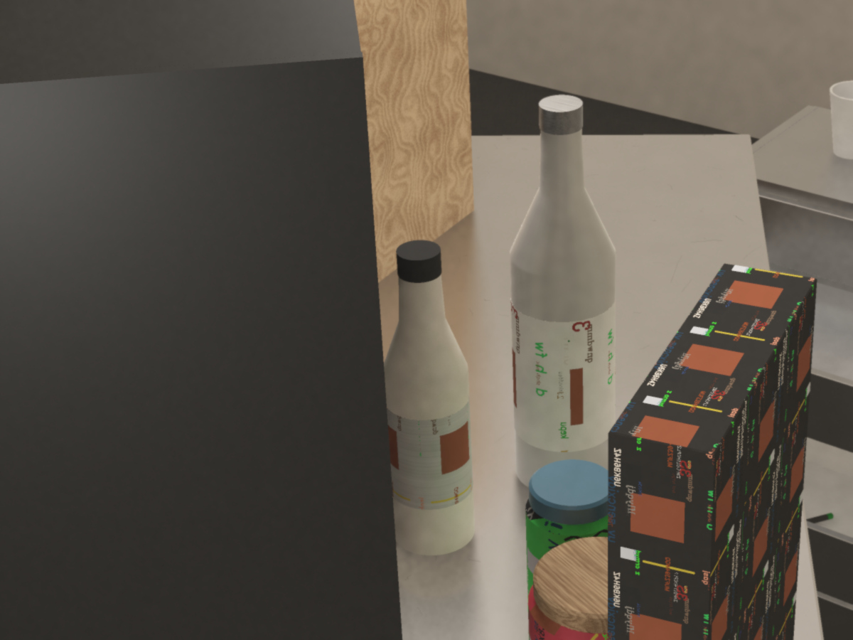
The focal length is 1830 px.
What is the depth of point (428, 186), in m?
1.717
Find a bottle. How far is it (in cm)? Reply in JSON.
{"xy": [562, 308], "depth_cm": 128.9}
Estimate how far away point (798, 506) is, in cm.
111.3
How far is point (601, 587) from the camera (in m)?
1.108
